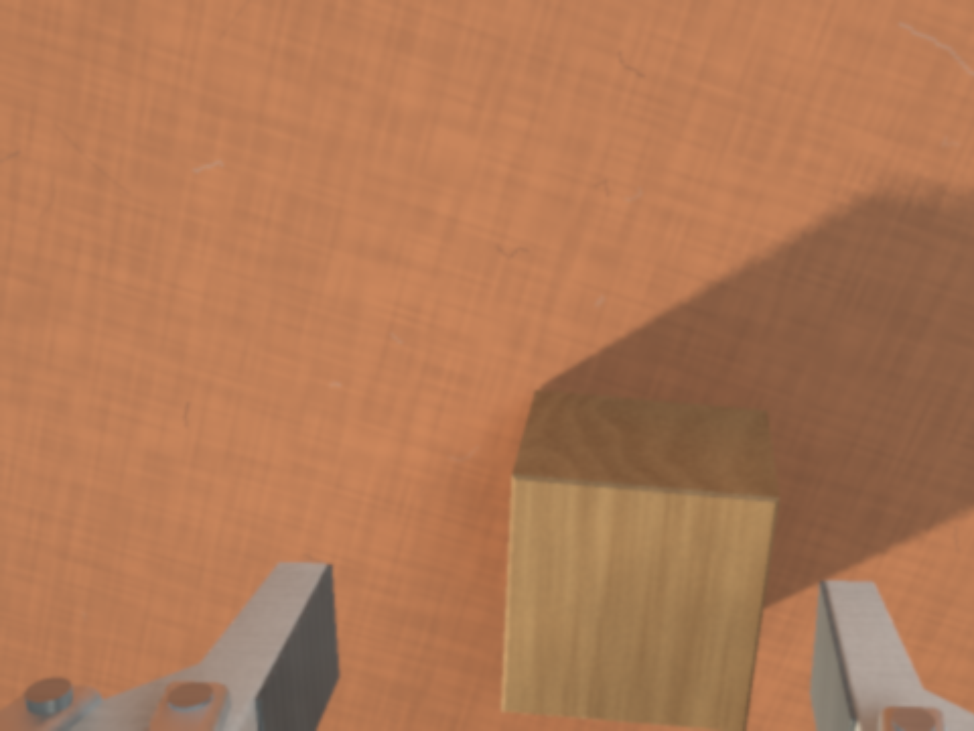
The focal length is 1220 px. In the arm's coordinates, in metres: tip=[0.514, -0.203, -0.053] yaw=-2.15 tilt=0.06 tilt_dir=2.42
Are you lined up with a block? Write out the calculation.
Block: at (638, 561)
Going straight down, the gripper lands at: (590, 519)
Gap right in the image: about 0.008 m
Gap up in the image: about -0.008 m
Image right, in the arm's axes = (cos(yaw), sin(yaw)) = (cos(-2.15), sin(-2.15)) = (-0.547, -0.837)
Image up, in the arm's axes = (-sin(yaw), cos(yaw)) = (0.837, -0.547)
Move = gap right * image right + gap up * image up = 0.008 * (-0.547, -0.837) + (-0.008) * (0.837, -0.547) = (-0.011, -0.002) m
Target = tip + move = (0.514, -0.203) + (-0.011, -0.002) = (0.503, -0.205) m
Distance to move = sqrt((-0.011)^2 + (-0.002)^2) = 0.011 m
Lined up (within 0.02 m)? 0.011 < 0.02, so yes
